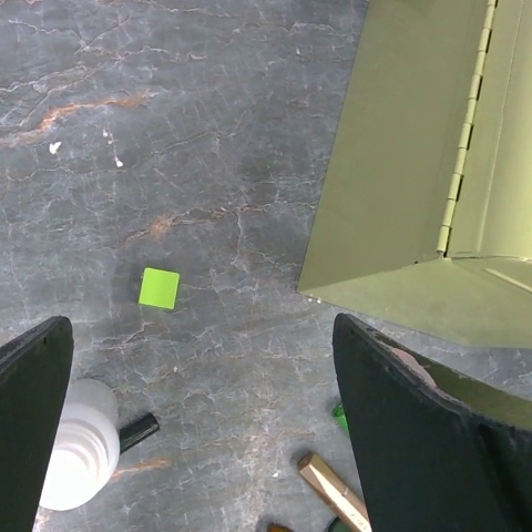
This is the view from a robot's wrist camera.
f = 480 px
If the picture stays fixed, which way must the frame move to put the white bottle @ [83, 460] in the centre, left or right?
Left.
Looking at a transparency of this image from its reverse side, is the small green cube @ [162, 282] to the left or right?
Right.
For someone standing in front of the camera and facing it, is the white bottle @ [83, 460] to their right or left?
Right.
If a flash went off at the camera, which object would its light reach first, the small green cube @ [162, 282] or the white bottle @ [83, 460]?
The white bottle.
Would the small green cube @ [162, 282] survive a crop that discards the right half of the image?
Yes.
